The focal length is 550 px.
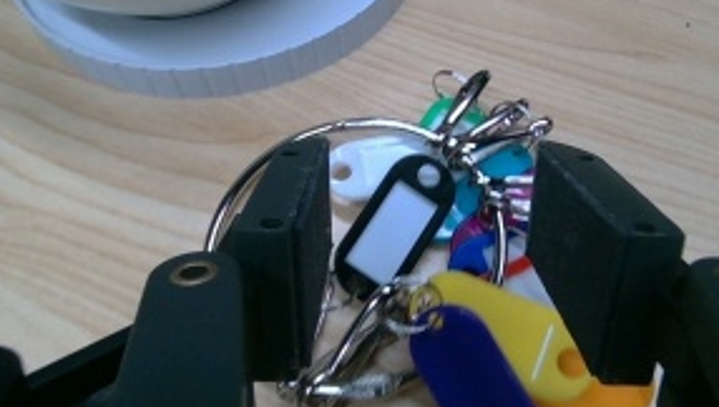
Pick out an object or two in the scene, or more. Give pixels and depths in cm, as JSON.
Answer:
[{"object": "key tags", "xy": [395, 229], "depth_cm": 16.0}]

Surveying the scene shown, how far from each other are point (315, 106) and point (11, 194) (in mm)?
103

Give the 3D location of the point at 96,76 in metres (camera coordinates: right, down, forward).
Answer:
(-0.095, -0.046, 0.201)

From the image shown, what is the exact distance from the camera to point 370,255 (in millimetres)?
157

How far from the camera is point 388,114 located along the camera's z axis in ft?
0.631

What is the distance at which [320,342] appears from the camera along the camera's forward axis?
0.156 meters

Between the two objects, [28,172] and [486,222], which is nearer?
[486,222]

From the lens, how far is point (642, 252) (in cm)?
7.0

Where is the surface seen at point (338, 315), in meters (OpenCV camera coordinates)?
(-0.006, 0.032, 0.159)

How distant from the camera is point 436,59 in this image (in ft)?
0.669

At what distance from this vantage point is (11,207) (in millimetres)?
181

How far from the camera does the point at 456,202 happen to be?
0.543 ft

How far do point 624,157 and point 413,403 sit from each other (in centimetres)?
10.7

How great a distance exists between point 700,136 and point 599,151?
0.122 ft

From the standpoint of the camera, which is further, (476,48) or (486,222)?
(476,48)

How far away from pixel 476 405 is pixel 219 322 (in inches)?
3.68

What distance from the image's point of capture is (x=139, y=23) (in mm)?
199

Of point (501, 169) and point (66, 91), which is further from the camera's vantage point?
point (66, 91)
